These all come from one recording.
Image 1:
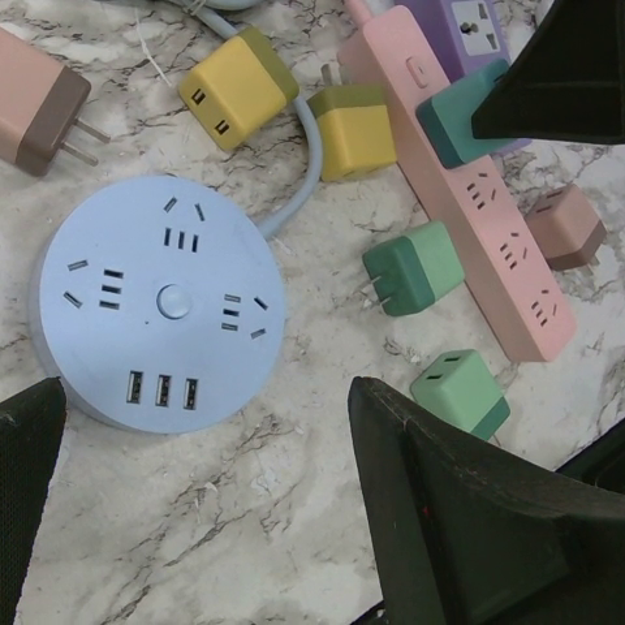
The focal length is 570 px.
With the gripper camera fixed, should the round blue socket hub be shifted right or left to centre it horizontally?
right
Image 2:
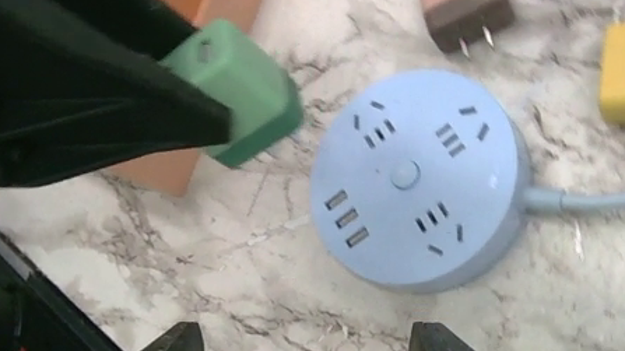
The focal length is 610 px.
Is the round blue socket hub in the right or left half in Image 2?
right
